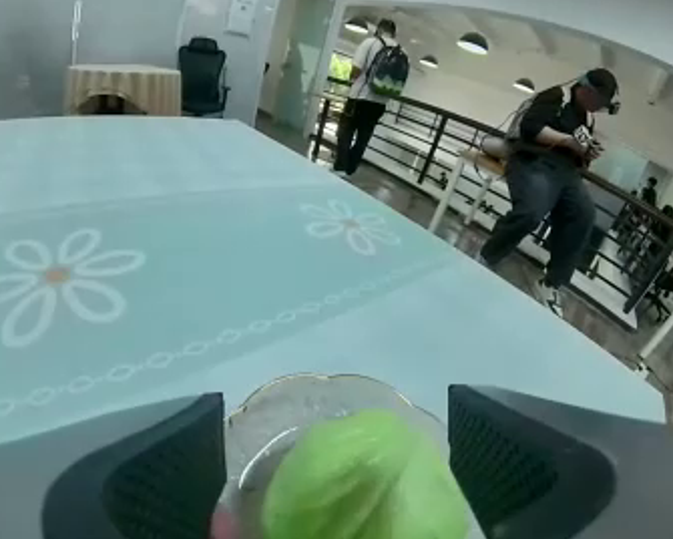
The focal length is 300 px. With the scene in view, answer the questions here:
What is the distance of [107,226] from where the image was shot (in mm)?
284

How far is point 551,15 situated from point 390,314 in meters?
3.353

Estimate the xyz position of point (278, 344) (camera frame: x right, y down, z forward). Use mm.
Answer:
(-46, 60, 234)

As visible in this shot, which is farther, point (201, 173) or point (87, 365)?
point (201, 173)

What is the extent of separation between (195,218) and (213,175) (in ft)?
0.511

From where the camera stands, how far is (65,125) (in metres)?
0.498

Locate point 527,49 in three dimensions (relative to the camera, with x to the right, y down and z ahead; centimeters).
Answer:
(238.3, -268.5, 285.9)

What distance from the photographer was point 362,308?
299mm

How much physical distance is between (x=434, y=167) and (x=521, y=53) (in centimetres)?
190.3

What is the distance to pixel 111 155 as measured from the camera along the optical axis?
430mm

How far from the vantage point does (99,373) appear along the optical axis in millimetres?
165

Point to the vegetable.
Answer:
(364, 509)

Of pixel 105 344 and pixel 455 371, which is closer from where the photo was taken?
pixel 105 344

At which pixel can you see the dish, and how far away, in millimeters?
(312, 399), 181 millimeters

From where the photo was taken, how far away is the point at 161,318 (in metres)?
0.218

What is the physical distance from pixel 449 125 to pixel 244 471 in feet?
12.787

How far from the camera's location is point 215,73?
2.624 meters

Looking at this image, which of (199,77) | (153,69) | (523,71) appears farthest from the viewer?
(523,71)

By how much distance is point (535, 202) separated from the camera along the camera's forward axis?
4.808 feet
